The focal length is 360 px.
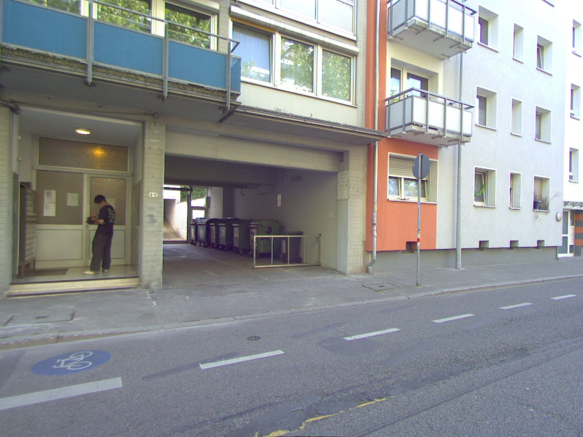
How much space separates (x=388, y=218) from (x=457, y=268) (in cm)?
292

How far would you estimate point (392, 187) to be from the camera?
11.1 meters

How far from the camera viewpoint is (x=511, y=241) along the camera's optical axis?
1373cm

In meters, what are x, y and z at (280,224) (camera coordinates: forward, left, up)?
(13.89, 0.40, -0.24)

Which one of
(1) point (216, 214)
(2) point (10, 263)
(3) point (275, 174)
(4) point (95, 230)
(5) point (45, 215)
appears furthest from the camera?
(1) point (216, 214)

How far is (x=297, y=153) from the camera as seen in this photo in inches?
389

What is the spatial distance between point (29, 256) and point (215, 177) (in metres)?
6.33

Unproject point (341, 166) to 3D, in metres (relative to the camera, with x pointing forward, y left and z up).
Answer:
(10.25, -1.43, 1.42)

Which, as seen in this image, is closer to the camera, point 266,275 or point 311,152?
point 266,275

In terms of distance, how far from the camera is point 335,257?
1044 centimetres

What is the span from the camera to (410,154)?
35.8 ft

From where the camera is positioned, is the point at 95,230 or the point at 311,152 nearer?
the point at 95,230

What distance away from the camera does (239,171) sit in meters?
14.0

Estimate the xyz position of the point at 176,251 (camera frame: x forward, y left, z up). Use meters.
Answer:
(14.46, 4.55, -1.26)

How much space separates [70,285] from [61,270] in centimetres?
136

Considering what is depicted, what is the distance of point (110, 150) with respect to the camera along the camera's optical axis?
9.50 meters

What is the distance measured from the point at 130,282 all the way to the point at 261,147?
14.3 feet

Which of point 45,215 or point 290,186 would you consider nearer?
point 45,215

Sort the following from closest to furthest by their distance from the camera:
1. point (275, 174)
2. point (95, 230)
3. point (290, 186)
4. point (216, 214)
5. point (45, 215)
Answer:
point (95, 230), point (45, 215), point (290, 186), point (275, 174), point (216, 214)

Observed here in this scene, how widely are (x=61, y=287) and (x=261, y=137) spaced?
5.27m

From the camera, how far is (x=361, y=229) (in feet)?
33.6

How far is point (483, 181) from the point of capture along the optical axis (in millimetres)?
13185

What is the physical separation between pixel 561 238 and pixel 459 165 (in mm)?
8831
